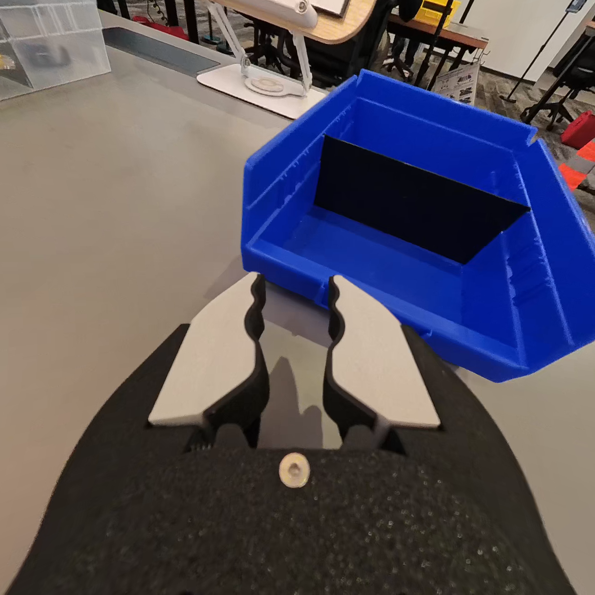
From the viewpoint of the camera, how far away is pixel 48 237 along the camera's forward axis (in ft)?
0.693

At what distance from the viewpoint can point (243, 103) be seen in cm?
43.7

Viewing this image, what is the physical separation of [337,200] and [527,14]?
6.237m

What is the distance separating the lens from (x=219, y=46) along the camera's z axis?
282.4 cm

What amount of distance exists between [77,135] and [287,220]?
29.2 centimetres

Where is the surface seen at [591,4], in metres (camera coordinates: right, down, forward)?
(3.882, -3.878, 3.300)

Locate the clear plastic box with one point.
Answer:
(55, 48)

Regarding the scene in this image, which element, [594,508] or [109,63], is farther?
[109,63]

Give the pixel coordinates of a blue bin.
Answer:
[370,289]

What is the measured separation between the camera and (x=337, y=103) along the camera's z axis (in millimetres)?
250

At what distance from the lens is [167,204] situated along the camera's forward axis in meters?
0.259

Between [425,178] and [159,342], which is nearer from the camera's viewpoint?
[159,342]

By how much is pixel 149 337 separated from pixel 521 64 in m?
6.549

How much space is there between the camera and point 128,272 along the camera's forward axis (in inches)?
8.09

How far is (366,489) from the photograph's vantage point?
0.153 ft

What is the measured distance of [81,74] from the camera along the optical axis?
0.379 m

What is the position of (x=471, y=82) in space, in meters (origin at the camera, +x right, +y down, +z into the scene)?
(1.163, -1.431, 1.665)

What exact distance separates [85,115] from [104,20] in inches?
18.69

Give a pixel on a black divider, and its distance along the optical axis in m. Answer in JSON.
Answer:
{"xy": [412, 199], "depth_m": 0.249}

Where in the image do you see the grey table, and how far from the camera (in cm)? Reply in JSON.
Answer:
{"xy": [112, 193], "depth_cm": 25.5}

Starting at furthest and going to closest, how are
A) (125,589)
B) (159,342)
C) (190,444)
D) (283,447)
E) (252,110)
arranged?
(252,110)
(159,342)
(283,447)
(190,444)
(125,589)
